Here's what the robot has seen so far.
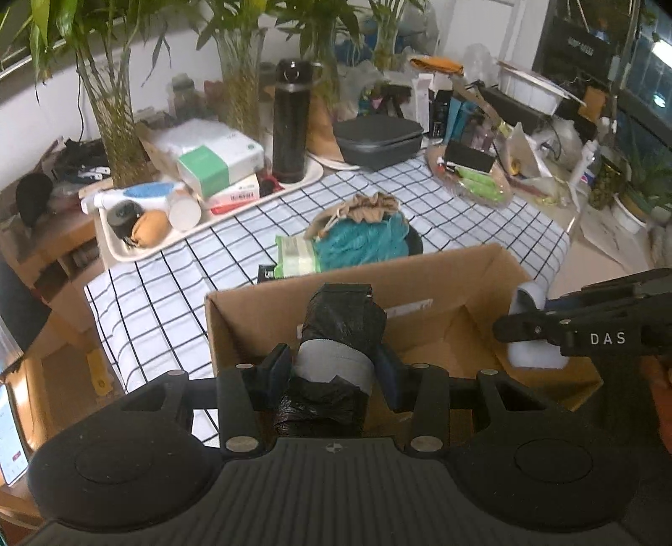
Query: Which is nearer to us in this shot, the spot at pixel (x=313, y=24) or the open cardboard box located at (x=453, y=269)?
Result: the open cardboard box located at (x=453, y=269)
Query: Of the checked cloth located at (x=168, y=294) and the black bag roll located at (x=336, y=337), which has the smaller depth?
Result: the black bag roll
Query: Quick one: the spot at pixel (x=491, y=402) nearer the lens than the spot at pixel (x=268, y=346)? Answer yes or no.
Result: yes
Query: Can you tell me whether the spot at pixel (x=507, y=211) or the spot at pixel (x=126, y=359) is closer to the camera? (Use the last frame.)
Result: the spot at pixel (x=126, y=359)
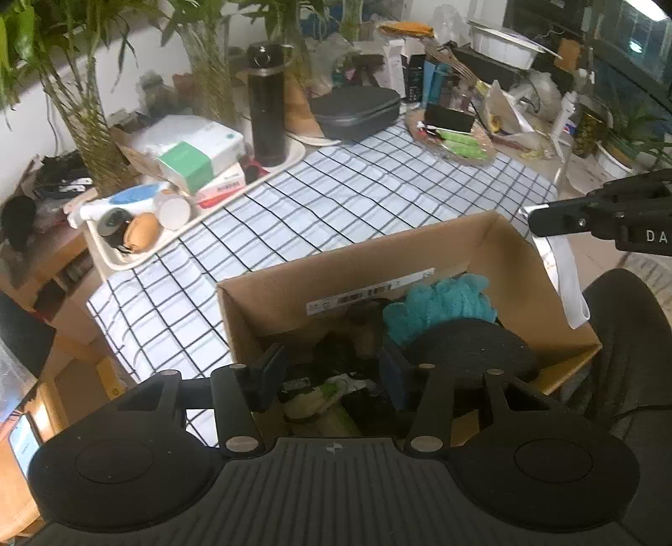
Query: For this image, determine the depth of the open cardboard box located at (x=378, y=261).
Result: approx. 25.6 cm
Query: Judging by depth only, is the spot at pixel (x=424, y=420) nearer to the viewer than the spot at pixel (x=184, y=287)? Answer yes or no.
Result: yes
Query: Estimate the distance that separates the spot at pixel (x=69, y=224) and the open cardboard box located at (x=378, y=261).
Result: approx. 78.0 cm
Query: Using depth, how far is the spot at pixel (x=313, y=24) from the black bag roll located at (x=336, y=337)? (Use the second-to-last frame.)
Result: approx. 73.6 cm
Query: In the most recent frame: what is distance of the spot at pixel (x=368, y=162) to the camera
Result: approx. 58.8 cm
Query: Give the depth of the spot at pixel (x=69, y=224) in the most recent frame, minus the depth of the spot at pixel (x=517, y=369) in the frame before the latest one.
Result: 30.9 cm
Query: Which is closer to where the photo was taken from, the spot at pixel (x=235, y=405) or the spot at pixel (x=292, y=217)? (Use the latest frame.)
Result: the spot at pixel (x=235, y=405)
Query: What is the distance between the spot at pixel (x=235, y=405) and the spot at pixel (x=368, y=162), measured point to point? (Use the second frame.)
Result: approx. 58.6 cm
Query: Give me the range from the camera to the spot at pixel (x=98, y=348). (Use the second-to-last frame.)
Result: approx. 71.6 cm
